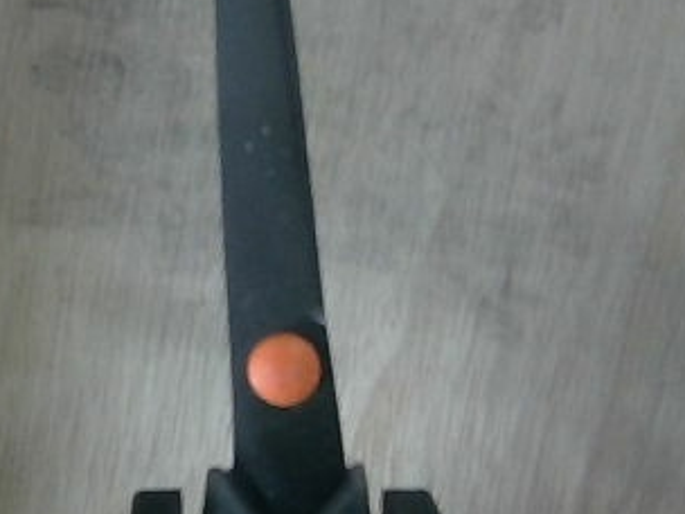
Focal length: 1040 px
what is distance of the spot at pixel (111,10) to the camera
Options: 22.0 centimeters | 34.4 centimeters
22.0 centimeters
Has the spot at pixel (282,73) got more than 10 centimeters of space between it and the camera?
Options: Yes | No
Yes
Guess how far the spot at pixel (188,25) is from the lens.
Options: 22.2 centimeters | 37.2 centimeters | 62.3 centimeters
22.2 centimeters
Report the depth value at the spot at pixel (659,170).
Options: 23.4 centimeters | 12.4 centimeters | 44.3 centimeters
23.4 centimeters
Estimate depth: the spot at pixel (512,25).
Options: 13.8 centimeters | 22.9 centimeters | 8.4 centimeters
22.9 centimeters
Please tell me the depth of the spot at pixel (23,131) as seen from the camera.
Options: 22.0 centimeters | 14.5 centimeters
22.0 centimeters
